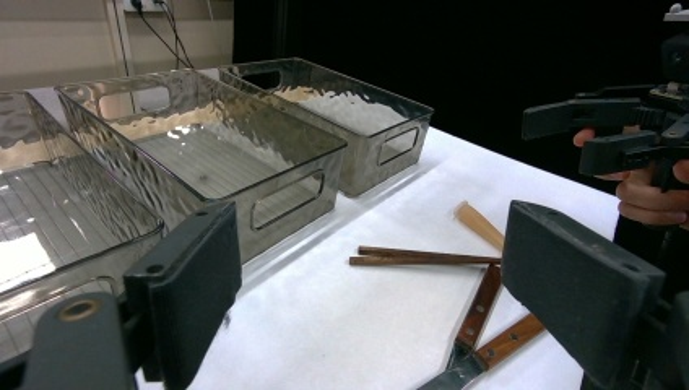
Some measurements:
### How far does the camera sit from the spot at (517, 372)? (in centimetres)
24.3 cm

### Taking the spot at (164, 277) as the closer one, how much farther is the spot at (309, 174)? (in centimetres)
23.8 cm

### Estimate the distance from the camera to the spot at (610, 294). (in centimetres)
6.4 cm

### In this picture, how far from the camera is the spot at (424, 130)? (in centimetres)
45.5 cm

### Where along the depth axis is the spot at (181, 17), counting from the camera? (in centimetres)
144.9 cm

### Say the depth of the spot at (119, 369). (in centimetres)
4.8 cm

